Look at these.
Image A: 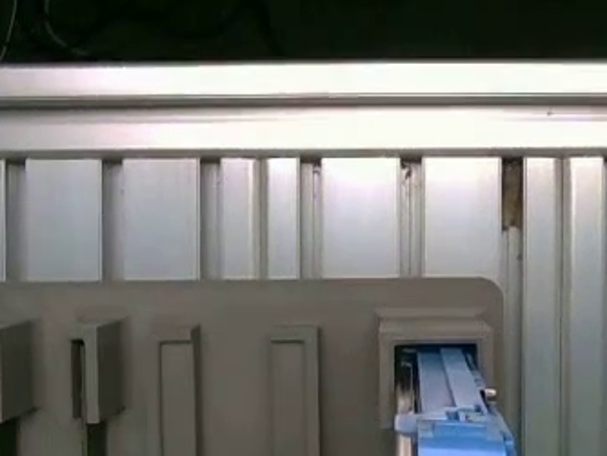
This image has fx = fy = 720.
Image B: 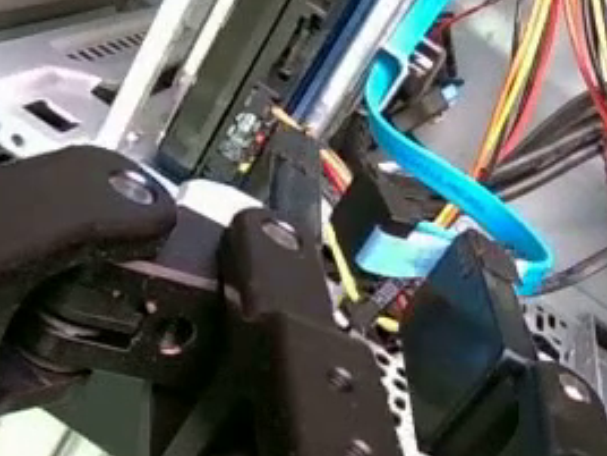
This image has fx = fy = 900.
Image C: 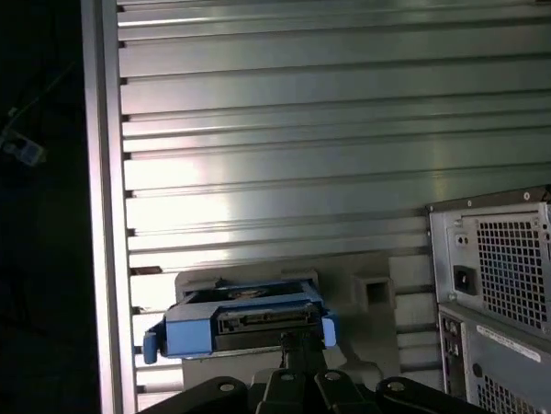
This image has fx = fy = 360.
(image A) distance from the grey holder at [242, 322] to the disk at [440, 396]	0.11 metres
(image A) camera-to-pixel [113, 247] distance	0.30 metres
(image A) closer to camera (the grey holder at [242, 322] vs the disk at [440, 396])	the disk
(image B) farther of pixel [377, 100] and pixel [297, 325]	pixel [377, 100]
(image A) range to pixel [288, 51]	1.12 metres
